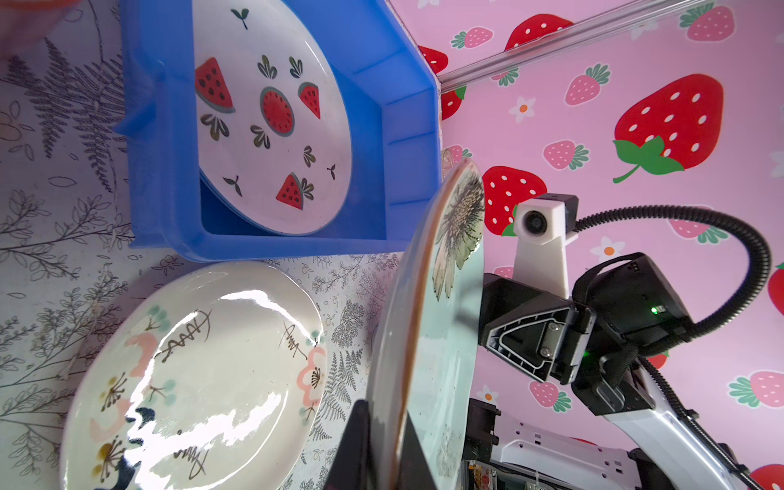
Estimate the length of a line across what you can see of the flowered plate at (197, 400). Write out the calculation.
Physical size ≈ 19.6 cm
Opposite edges: (85, 376), (325, 376)
Size in pixels = 325 - 85 = 240 px
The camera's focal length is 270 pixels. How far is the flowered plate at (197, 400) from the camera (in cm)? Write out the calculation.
Depth = focal length × physical size / size in pixels = 270 × 19.6 / 240 = 22.1 cm
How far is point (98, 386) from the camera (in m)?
0.154
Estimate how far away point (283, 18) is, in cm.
25.9
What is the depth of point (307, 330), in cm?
29.6
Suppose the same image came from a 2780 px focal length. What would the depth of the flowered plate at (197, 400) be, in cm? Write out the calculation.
Depth = focal length × physical size / size in pixels = 2780 × 19.6 / 240 = 227.0 cm
